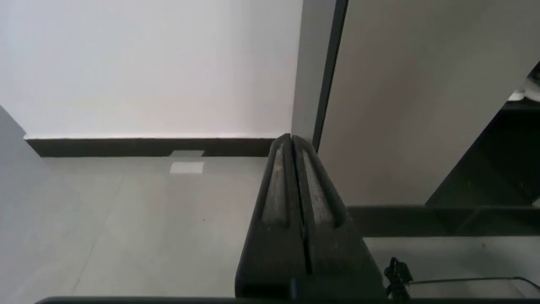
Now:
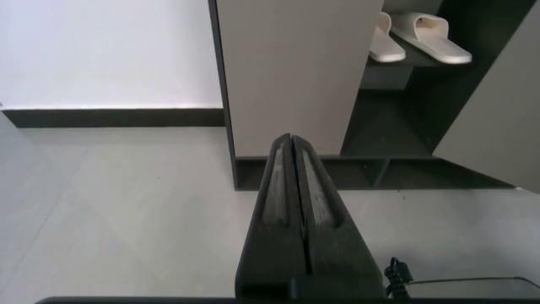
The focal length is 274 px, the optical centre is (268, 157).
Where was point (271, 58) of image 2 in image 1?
[395, 114]
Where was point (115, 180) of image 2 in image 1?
[157, 224]
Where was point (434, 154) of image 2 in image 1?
[535, 204]
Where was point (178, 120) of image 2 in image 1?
[222, 149]
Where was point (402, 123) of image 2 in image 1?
[488, 163]
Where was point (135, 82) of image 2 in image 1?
[179, 110]
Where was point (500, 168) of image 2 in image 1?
out of view
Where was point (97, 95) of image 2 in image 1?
[134, 123]
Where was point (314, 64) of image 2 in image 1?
[443, 119]
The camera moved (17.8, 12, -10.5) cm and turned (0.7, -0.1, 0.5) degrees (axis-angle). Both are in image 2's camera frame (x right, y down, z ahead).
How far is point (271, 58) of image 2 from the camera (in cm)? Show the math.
In image 1: (395, 114)
Lens distortion: small
Corrected for the turn = (395, 114) rotated by (-0.7, 0.1, -0.5) degrees = (395, 116)
Shift in x = 395 - 271 = 124 px
Pixels from centre = 395 - 268 = 127 px
Depth = (focal length × move right - pixels from centre × move ahead) / shift = (274 × 17.8 - 127 × (-10.5)) / 124 = (4877.2 - (-1333.5)) / 124 = 6210.7 / 124 = 50.1 cm
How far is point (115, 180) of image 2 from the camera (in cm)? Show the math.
In image 1: (157, 224)
Lens distortion: small
Corrected for the turn = (157, 224) rotated by (-0.7, 0.1, -0.5) degrees = (158, 228)
Shift in y = 228 - 180 = 48 px
Pixels from centre = 228 - 157 = 71 px
Depth = (focal length × move down - pixels from centre × move ahead) / shift = (274 × 12 - 71 × (-10.5)) / 48 = (3288 - (-745.5)) / 48 = 4033.5 / 48 = 84.0 cm
